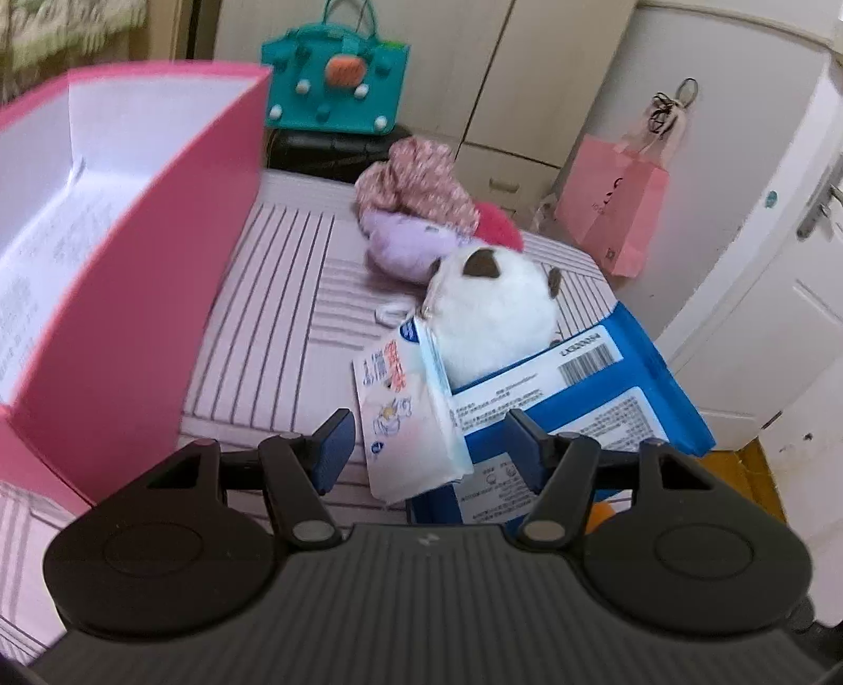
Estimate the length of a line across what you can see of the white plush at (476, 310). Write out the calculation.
Physical span ≈ 7.2 cm
Opposite edges: (431, 329), (558, 276)
Span in pixels = sqrt((558 - 431)^2 + (329 - 276)^2) = 138 px
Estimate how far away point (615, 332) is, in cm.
16.2
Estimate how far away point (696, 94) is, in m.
0.589
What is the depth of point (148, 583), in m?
0.036
